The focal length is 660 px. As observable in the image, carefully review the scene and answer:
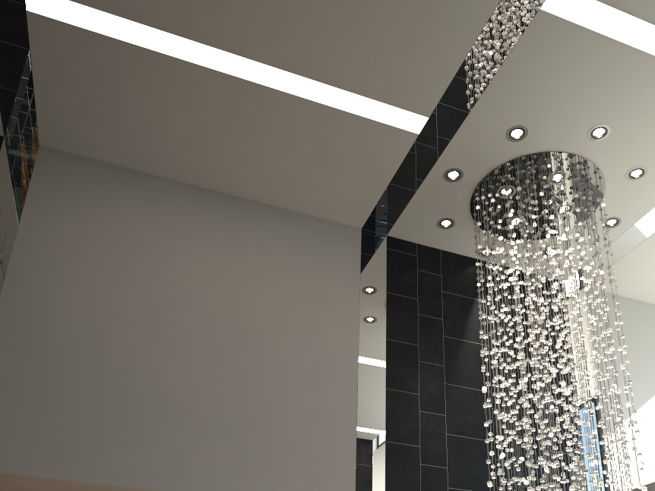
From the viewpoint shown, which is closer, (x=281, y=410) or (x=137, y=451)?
(x=137, y=451)

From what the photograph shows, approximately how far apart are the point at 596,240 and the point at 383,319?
84.6 inches

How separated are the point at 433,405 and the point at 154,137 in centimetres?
364

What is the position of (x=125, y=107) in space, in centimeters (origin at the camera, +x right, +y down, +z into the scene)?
(-174, -114, 622)

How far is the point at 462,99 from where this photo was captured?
5.97 meters

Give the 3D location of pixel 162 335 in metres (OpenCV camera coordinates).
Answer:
(-1.48, 0.79, 5.92)

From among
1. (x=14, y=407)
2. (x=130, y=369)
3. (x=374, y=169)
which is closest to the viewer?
(x=14, y=407)

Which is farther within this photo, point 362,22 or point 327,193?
point 327,193

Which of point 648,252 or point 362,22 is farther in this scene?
point 648,252

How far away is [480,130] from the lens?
245 inches

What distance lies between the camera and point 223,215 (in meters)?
6.87

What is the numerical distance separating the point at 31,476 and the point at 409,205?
4.38 meters

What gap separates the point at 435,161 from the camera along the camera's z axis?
21.5 ft

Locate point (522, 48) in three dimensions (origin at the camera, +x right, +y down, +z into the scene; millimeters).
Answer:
(1503, -1459, 5564)

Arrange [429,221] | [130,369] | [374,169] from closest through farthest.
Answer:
[130,369]
[374,169]
[429,221]

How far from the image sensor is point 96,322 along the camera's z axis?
19.0 ft

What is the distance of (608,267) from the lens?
6.30 meters

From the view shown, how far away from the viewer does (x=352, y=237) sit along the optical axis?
7272 mm

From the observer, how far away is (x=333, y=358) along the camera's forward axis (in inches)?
250

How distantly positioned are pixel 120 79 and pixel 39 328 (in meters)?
2.16

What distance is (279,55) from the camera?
5.72 metres

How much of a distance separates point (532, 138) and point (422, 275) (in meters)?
1.81

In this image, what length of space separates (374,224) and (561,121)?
211 cm
